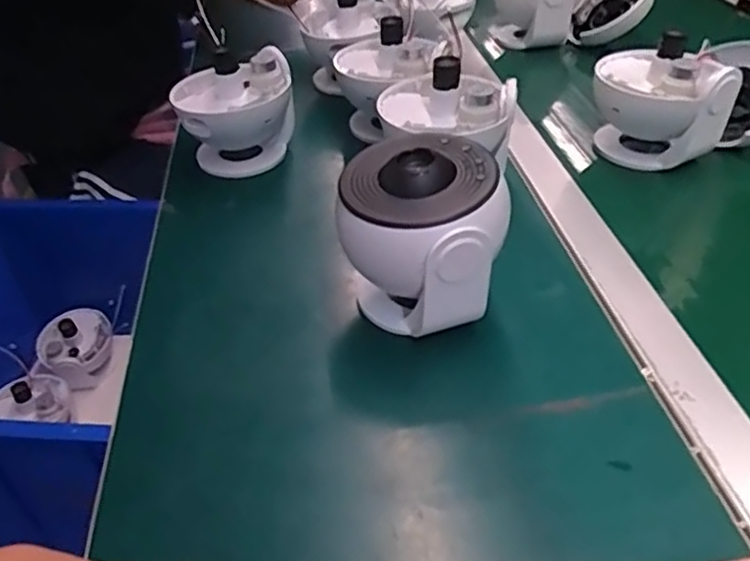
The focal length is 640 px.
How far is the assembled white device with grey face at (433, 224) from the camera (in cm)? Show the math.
Endpoints: (422, 134), (422, 337)
True span ~ 14.4 cm
Span in the image = 337 - 134 = 203 px
Depth = focal length * true span / span in the image = 640 * 14.4 / 203 = 45.4 cm
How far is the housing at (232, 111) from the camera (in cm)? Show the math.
Endpoints: (179, 123), (292, 80)
True span ~ 12.3 cm
Span in the image = sqrt((292 - 179)**2 + (123 - 80)**2) = 121 px
Depth = focal length * true span / span in the image = 640 * 12.3 / 121 = 65.1 cm
